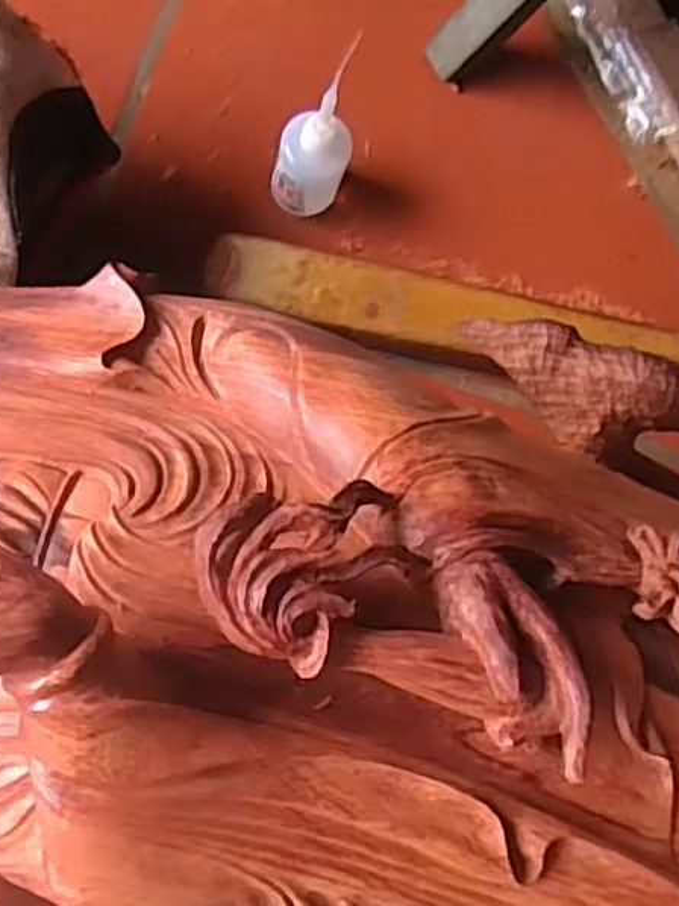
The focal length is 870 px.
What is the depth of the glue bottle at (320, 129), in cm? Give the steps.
Edge pixels: (359, 31), (317, 215)
Actual span ~ 9.3 cm
Span in pixels = sqrt((359 - 317)**2 + (215 - 31)**2) = 189 px
Distance from the camera = focal length * actual span / span in pixels = 870 * 9.3 / 189 = 42.8 cm
